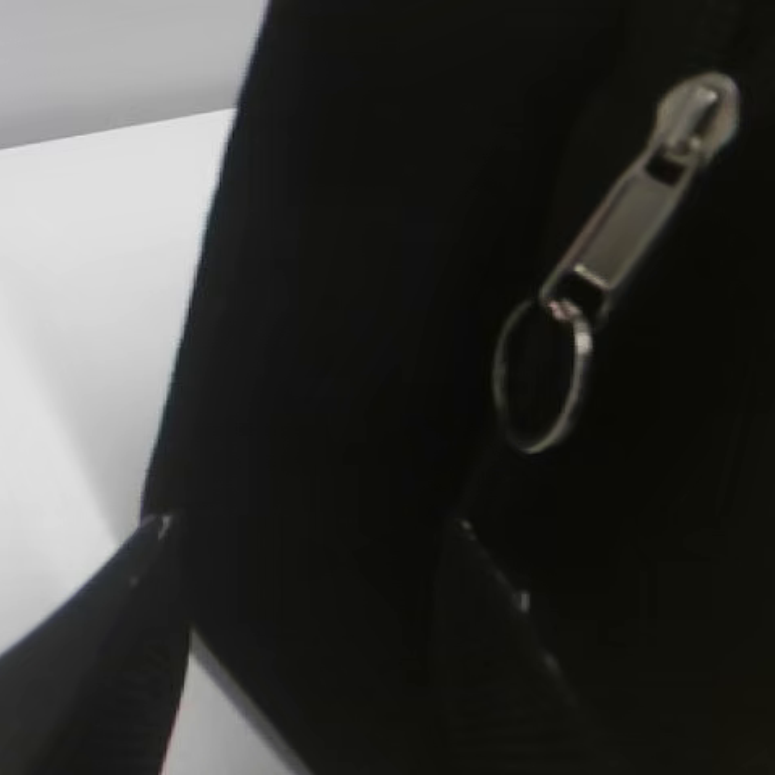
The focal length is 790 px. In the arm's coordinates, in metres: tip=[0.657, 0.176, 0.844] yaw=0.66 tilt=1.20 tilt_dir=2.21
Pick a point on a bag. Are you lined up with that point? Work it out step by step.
Bag: pixel (498, 532)
Where the gripper would land if it went straight down: (294, 758)
Error right in the picture ~ 0.025 m
Error up in the picture ~ 0.003 m
Picture right, in the arm's axes = (cos(yaw), sin(yaw)) = (cos(0.66), sin(0.66)) = (0.790, 0.613)
Picture up, in the arm's axes = (-sin(yaw), cos(yaw)) = (-0.613, 0.790)
Move = error right * picture right + error up * picture up = 0.025 * (0.790, 0.613) + 0.003 * (-0.613, 0.790) = (0.018, 0.018) m
New position = tip + move = (0.657, 0.176) + (0.018, 0.018) = (0.675, 0.194) m
Length of the move = sqrt(0.018**2 + 0.018**2) = 0.025 m
Lined up (within 0.02 m)? 0.025 >= 0.02, so no
